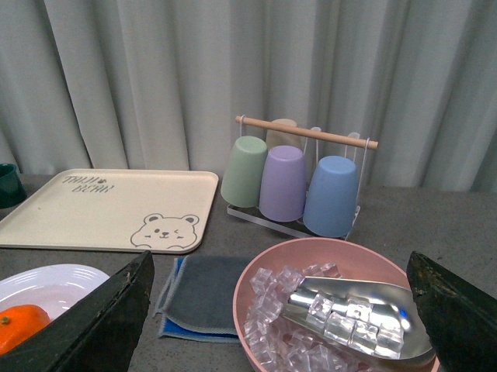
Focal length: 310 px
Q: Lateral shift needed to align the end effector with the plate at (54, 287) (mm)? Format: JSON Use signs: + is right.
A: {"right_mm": -280}
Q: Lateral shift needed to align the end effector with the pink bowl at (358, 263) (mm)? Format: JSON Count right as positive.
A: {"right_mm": 128}
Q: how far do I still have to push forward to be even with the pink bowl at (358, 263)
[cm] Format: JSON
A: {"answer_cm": 21.1}
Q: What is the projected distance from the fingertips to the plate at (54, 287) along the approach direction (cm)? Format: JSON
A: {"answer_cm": 22.5}
